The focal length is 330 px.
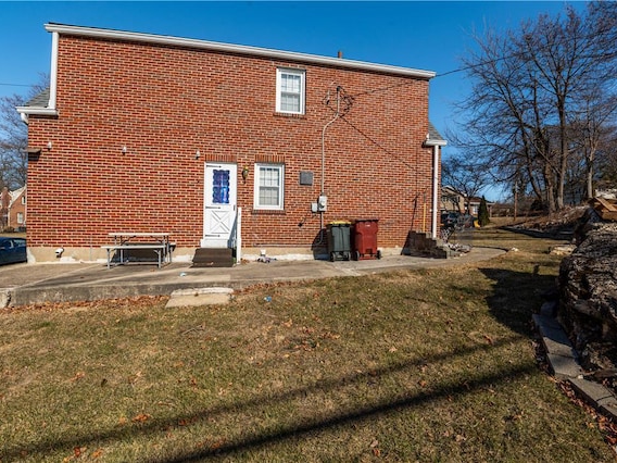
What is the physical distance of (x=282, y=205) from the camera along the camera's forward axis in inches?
373

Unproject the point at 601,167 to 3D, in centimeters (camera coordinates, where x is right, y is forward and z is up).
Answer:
(2647, 2984, 575)

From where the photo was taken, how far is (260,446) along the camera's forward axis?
248 centimetres

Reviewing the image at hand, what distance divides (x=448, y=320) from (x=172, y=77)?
28.5 ft

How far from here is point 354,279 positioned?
673cm

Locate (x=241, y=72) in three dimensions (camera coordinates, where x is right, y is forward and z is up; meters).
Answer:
(-1.86, 9.10, 4.42)

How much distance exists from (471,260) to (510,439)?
275 inches

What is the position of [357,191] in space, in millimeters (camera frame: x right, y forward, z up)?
(1502, 9995, 1208)

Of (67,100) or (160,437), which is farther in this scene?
(67,100)

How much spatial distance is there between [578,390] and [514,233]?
64.4 feet

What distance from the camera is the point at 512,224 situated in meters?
25.8

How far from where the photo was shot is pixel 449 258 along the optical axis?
8.99 meters

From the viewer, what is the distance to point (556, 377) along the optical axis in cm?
335

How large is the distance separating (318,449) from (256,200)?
7.45m

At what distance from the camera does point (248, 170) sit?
30.0ft

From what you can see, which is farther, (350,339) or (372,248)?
(372,248)

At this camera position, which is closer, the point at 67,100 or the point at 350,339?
the point at 350,339

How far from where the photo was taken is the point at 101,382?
333cm

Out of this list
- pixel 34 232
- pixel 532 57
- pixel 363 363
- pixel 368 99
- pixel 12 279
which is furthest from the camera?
pixel 532 57

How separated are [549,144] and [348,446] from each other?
27724mm

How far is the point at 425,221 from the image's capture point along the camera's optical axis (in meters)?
10.6

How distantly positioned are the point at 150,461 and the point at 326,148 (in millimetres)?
8626

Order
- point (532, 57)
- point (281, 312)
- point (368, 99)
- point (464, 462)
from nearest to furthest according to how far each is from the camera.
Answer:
point (464, 462) < point (281, 312) < point (368, 99) < point (532, 57)
